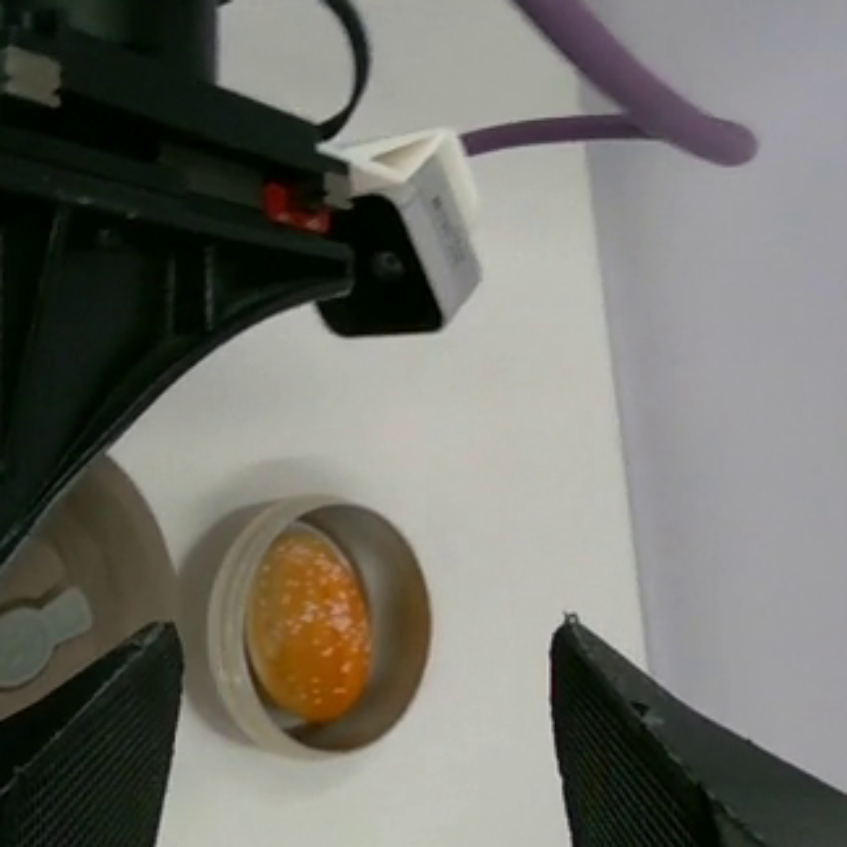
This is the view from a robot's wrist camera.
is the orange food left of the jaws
Yes
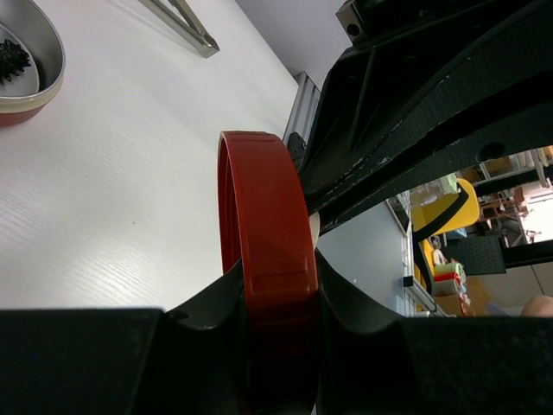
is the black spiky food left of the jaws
Yes
